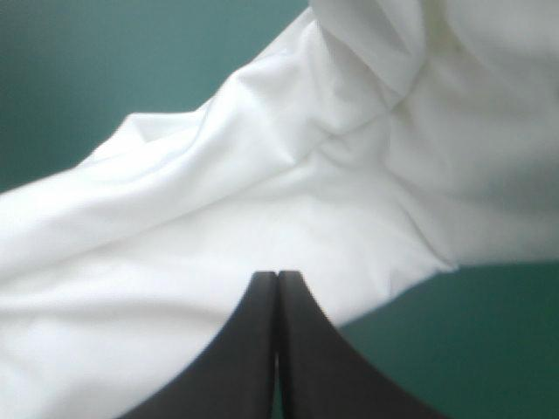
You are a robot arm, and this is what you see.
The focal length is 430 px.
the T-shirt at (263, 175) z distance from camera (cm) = 23
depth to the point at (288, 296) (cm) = 10
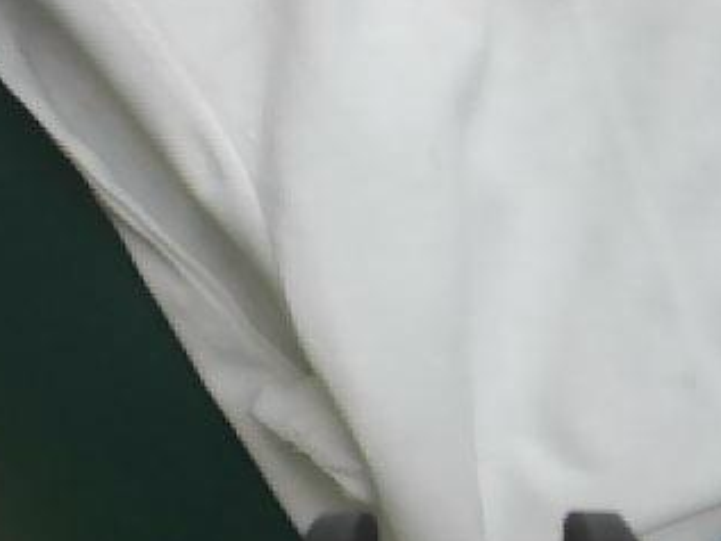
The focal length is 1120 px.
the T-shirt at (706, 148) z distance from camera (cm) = 29
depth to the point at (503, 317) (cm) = 29
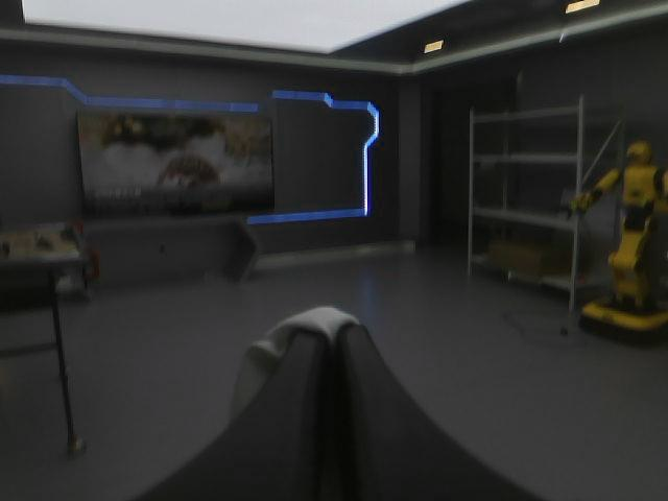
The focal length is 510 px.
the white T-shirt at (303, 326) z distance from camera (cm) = 11
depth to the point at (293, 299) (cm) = 387
